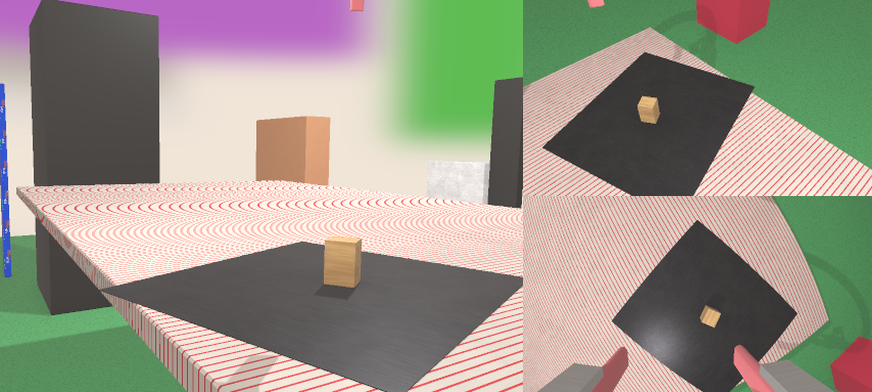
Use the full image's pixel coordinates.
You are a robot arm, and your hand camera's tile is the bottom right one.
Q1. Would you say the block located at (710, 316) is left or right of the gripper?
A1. right

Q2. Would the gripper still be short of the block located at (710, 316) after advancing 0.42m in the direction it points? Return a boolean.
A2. false

